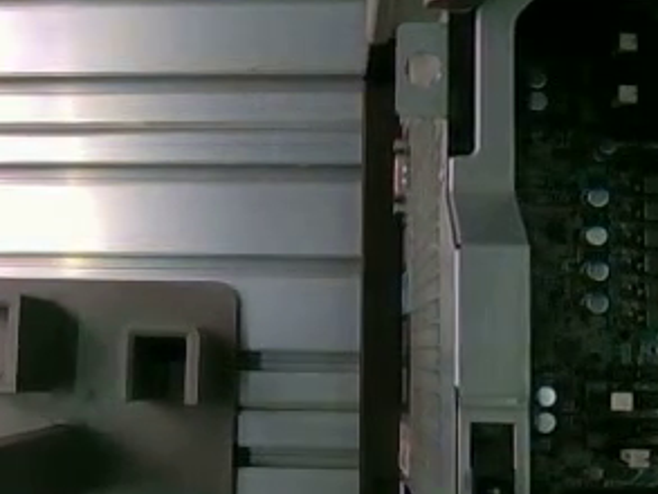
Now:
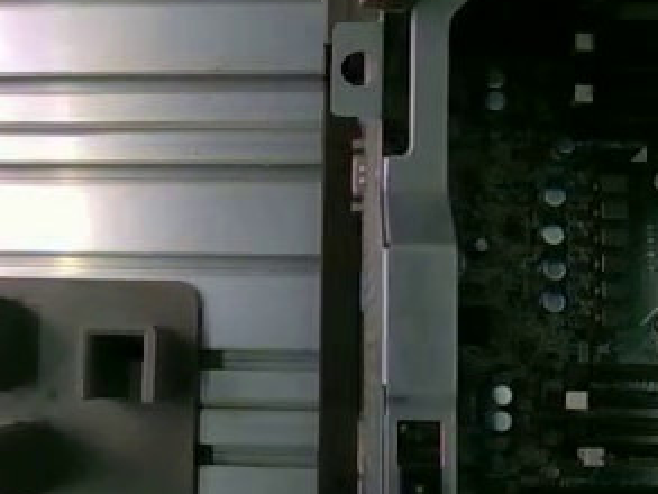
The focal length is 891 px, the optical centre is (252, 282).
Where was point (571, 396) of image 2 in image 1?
[616, 397]
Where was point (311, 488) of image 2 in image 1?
[351, 489]
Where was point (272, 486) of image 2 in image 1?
[310, 487]
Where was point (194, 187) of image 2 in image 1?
[230, 187]
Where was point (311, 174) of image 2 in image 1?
[347, 174]
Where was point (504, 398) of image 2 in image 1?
[547, 399]
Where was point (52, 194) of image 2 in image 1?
[87, 194]
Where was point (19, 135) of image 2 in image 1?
[54, 136]
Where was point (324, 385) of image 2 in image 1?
[364, 386]
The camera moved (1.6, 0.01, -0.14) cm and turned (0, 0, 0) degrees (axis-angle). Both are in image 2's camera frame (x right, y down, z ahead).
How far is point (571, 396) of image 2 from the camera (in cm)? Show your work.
Match in image 1: (616, 397)
Lens distortion: small
With the camera's turn undone = (616, 397) rotated by (0, 0, 0) degrees = (616, 397)
Disparity in x = 616 - 571 = 45 px
Pixels from centre = 616 - 252 = 364 px
Depth = (focal length * move right - pixels from centre * move ahead) / disparity = (891 * 1.6 - 364 * (-0.14)) / 45 = (1425.6 - (-50.96)) / 45 = 1476.56 / 45 = 32.8 cm
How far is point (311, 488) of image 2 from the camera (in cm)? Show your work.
Match in image 1: (351, 489)
Lens distortion: small
With the camera's turn undone = (351, 489) rotated by (0, 0, 0) degrees = (351, 489)
Disparity in x = 351 - 311 = 40 px
Pixels from centre = 351 - 252 = 99 px
Depth = (focal length * move right - pixels from centre * move ahead) / disparity = (891 * 1.6 - 99 * (-0.14)) / 40 = (1425.6 - (-13.86)) / 40 = 1439.46 / 40 = 36.0 cm
